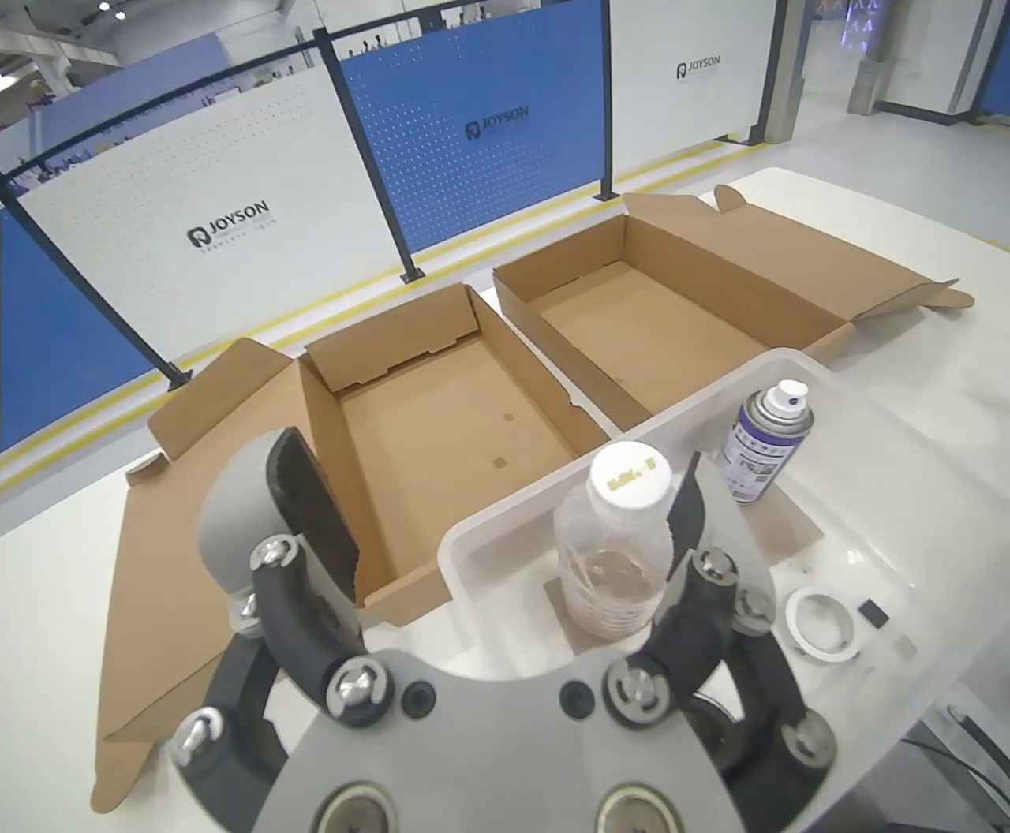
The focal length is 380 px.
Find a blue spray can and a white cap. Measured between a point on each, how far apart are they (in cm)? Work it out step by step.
Blue spray can: at (766, 441), depth ≈ 24.3 cm
White cap: at (630, 476), depth ≈ 13.7 cm
Offset across the image ≈ 12.9 cm
Depth offset = 24.3 − 13.7 = 10.6 cm
Distance = √(offset across the image² + depth offset²) = √(12.9² + 10.6²) = 16.7 cm
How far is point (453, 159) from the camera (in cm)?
207.4
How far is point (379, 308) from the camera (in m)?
2.150
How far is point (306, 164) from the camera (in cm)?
178.9
